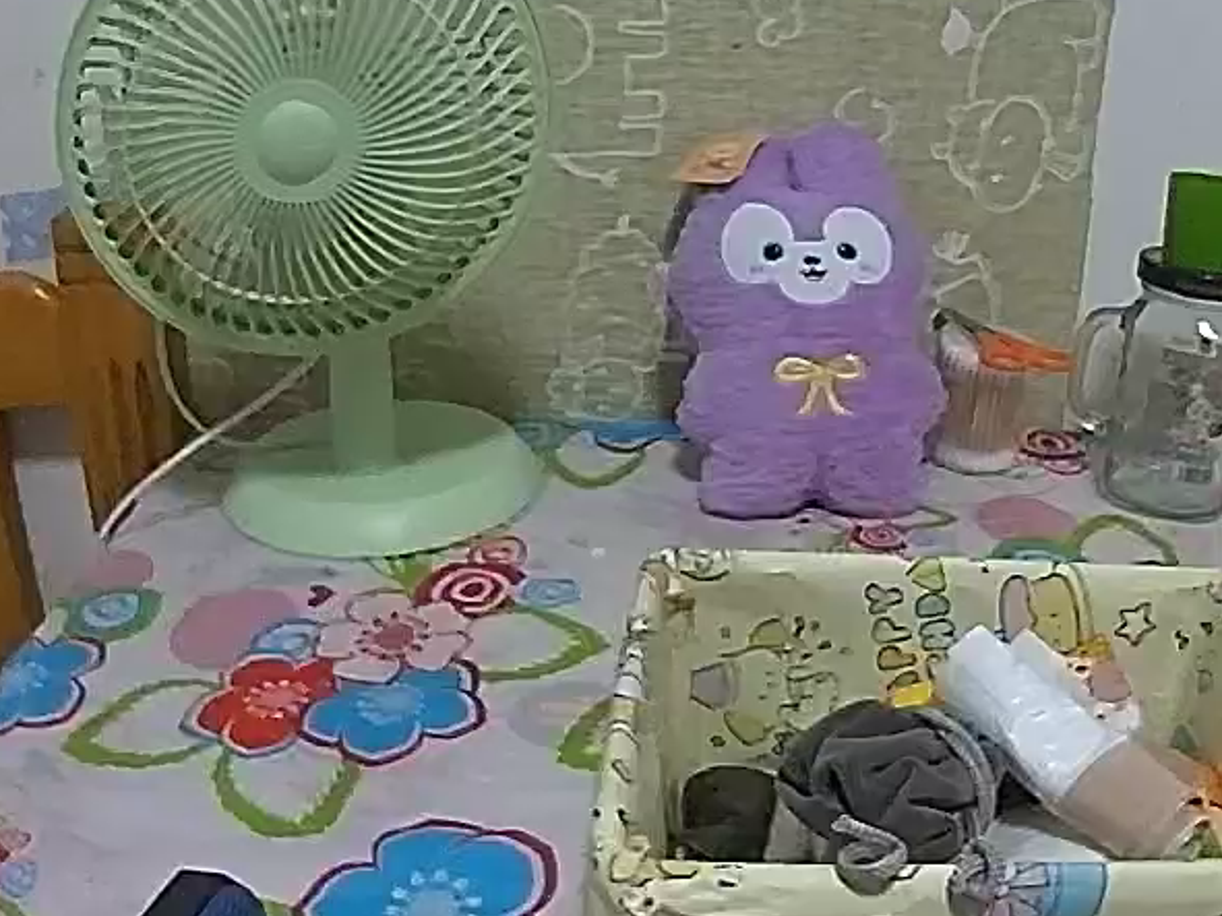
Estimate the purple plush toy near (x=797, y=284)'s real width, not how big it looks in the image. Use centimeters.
approx. 12.4 centimeters
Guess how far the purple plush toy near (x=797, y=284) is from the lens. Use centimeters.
approx. 64.9 centimeters
